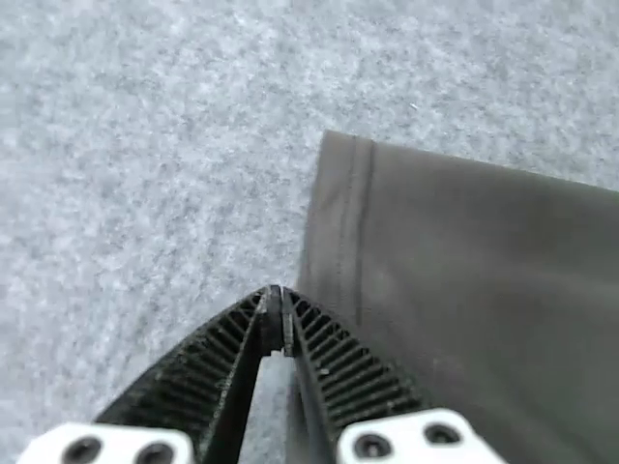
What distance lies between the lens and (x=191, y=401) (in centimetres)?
8.5

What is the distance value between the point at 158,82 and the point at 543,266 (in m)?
0.153

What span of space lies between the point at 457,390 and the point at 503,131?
0.319ft

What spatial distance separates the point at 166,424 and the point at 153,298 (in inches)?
3.07

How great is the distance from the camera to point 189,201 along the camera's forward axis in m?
0.159

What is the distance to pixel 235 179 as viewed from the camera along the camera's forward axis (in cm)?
16.2

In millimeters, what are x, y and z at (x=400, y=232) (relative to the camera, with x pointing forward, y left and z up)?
(151, -36, -2)

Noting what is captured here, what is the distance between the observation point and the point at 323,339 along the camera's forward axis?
10.5cm

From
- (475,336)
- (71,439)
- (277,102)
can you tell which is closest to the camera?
(71,439)

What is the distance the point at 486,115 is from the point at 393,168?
0.047 m

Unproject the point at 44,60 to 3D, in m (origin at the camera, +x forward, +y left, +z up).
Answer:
(0.168, 0.097, 0.064)

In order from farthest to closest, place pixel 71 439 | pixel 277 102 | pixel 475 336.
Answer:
pixel 277 102
pixel 475 336
pixel 71 439

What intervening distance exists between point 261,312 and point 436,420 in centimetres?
5.5

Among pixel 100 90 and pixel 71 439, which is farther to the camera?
pixel 100 90

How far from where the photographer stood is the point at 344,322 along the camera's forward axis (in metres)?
0.107

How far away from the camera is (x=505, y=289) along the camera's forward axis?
147 mm

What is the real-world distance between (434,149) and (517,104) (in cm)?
3.8

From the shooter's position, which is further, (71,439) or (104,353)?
(104,353)

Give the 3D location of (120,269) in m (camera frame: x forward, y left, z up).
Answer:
(0.154, 0.062, -0.015)

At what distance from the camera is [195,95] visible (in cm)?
16.8

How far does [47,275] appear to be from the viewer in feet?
0.500

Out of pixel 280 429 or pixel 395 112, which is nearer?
pixel 280 429

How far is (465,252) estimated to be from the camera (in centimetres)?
15.0
